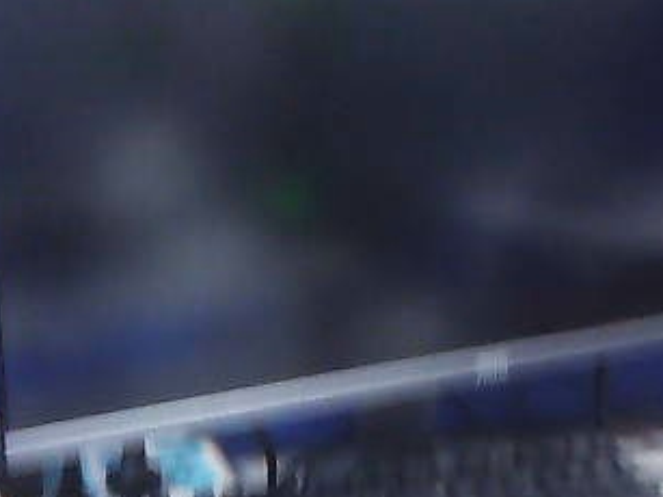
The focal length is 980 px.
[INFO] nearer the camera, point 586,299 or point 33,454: Point 33,454.
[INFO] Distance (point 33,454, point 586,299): 0.366 m.
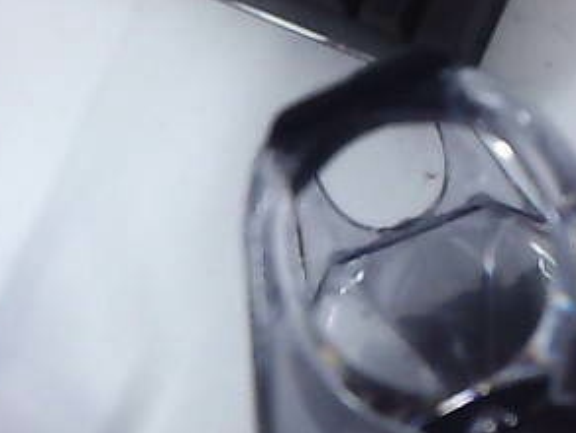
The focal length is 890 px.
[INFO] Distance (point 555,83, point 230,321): 0.137 m.
